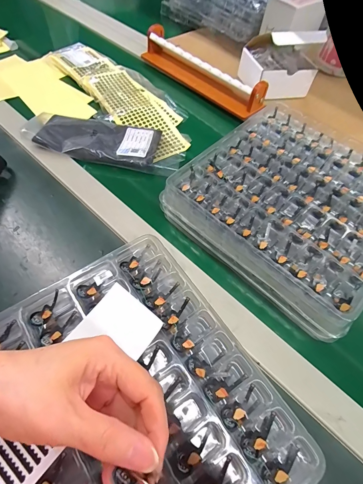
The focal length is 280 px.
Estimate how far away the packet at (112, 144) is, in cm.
45.3
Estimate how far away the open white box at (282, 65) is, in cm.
54.0
